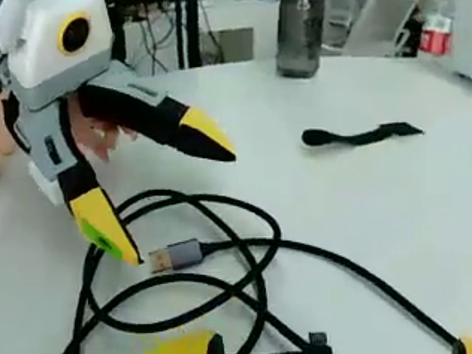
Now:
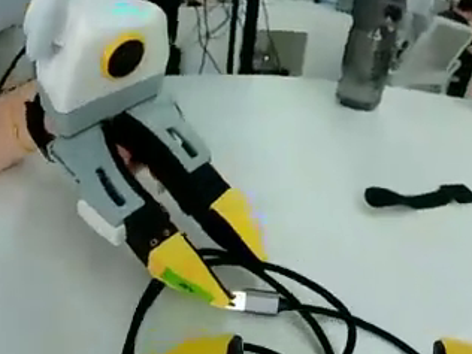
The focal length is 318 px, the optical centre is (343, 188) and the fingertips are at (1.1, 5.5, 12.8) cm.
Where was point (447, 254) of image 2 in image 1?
[389, 179]
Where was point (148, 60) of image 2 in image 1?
[94, 36]
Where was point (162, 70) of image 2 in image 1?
[108, 48]
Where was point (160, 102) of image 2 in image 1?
[112, 72]
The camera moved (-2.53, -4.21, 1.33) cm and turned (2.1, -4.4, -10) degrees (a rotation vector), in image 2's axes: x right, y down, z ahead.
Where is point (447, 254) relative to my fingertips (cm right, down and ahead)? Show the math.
Same point in image 1: (389, 179)
Lens distortion: too large to triangulate
Estimated depth ≈ 24.2 cm
Right of the camera ≈ 8.4 cm
Down from the camera ≈ 5.3 cm
Offset = (right, down, depth) − fingertips = (8.4, 5.3, 24.2) − (1.1, 5.5, 12.8) = (7.3, -0.2, 11.4) cm
Between the fingers? no
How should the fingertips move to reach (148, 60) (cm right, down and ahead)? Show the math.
Same point in image 1: (94, 36)
Lens distortion: too large to triangulate
Estimated depth ≈ 14.0 cm
Right of the camera ≈ -10.7 cm
Down from the camera ≈ -7.0 cm
Offset = (right, down, depth) − fingertips = (-10.7, -7.0, 14.0) − (1.1, 5.5, 12.8) = (-11.8, -12.5, 1.2) cm
Between the fingers? no
